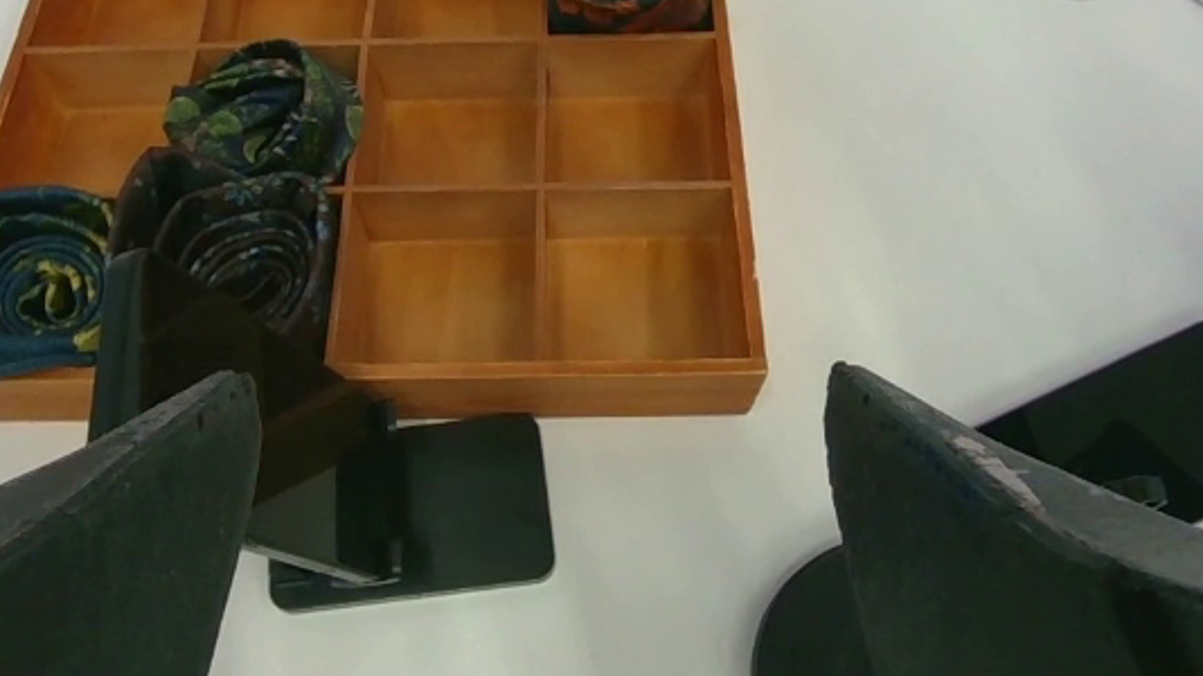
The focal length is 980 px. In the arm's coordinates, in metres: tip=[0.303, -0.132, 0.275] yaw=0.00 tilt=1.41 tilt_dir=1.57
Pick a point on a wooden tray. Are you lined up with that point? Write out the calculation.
Wooden tray: pixel (553, 390)
Where the gripper would land if lowered vertically: (563, 663)
Offset right in the picture ≈ -0.002 m
Offset up in the picture ≈ 0.100 m
Picture right, in the arm's axes = (cos(yaw), sin(yaw)) = (cos(0.00), sin(0.00)) = (1.000, 0.000)
Picture up, in the arm's axes = (-sin(yaw), cos(yaw)) = (0.000, 1.000)
Move = offset right * picture right + offset up * picture up = -0.002 * (1.000, 0.000) + 0.100 * (0.000, 1.000) = (-0.002, 0.100) m
Goal = tip + move = (0.303, -0.132) + (-0.002, 0.100) = (0.301, -0.032) m
Distance to move = sqrt((-0.002)^2 + 0.100^2) = 0.100 m
Lined up (within 0.02 m)? 0.100 >= 0.02, so no
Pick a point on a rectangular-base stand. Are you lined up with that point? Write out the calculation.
Rectangular-base stand: pixel (449, 505)
Where the gripper would land if lowered vertically: (563, 663)
Offset right in the picture ≈ -0.045 m
Offset up in the picture ≈ 0.060 m
Picture right, in the arm's axes = (cos(yaw), sin(yaw)) = (cos(0.00), sin(0.00)) = (1.000, 0.000)
Picture up, in the arm's axes = (-sin(yaw), cos(yaw)) = (0.000, 1.000)
Move = offset right * picture right + offset up * picture up = -0.045 * (1.000, 0.000) + 0.060 * (0.000, 1.000) = (-0.045, 0.060) m
Goal = tip + move = (0.303, -0.132) + (-0.045, 0.060) = (0.258, -0.072) m
Distance to move = sqrt((-0.045)^2 + 0.060^2) = 0.075 m
Lined up (within 0.02 m)? 0.075 >= 0.02, so no
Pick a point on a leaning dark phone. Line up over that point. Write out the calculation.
Leaning dark phone: pixel (244, 341)
Where the gripper would land if lowered vertically: (563, 663)
Offset right in the picture ≈ -0.093 m
Offset up in the picture ≈ 0.072 m
Picture right, in the arm's axes = (cos(yaw), sin(yaw)) = (cos(0.00), sin(0.00)) = (1.000, 0.000)
Picture up, in the arm's axes = (-sin(yaw), cos(yaw)) = (0.000, 1.000)
Move = offset right * picture right + offset up * picture up = -0.093 * (1.000, 0.000) + 0.072 * (0.000, 1.000) = (-0.093, 0.072) m
Goal = tip + move = (0.303, -0.132) + (-0.093, 0.072) = (0.210, -0.060) m
Distance to move = sqrt((-0.093)^2 + 0.072^2) = 0.118 m
Lined up before moving (within 0.02 m)? 0.118 >= 0.02, so no
